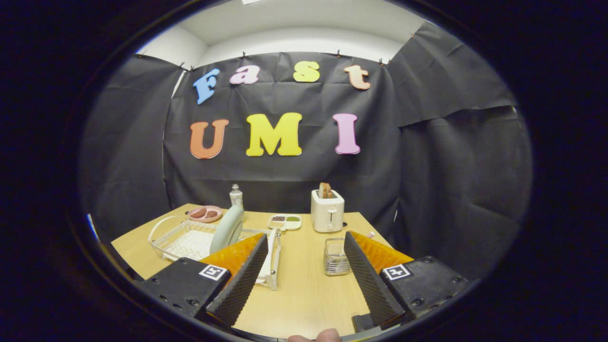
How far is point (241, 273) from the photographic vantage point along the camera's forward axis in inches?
2.66

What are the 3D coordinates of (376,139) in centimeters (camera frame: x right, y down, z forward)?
(46.2, -27.6, 94.4)

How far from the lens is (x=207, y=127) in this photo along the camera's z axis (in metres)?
0.798

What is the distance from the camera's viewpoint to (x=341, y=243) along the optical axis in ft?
1.298

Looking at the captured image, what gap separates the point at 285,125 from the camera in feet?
2.870

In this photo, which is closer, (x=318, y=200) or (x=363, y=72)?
(x=318, y=200)

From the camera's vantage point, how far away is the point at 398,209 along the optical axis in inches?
37.80

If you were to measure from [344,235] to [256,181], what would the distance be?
1.988ft

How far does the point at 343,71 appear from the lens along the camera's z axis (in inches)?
33.53

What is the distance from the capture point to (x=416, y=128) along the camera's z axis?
72.7 cm

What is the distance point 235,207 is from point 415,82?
119.1 cm

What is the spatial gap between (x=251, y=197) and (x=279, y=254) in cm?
55.9

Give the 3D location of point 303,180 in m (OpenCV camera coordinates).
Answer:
(-0.031, 0.038, 0.916)

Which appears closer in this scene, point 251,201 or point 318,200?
point 318,200

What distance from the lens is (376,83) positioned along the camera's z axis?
2.784 feet

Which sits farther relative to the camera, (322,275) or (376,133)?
(376,133)

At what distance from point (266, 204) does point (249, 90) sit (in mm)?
854

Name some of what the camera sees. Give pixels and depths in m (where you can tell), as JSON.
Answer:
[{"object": "small metal mesh basket", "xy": [336, 257]}, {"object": "table", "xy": [304, 289]}, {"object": "small divided dish", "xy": [285, 222], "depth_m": 0.682}, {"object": "white toaster", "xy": [327, 211], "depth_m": 0.595}, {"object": "pink plate", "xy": [205, 213], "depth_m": 0.666}, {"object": "pale green plate", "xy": [228, 229]}]
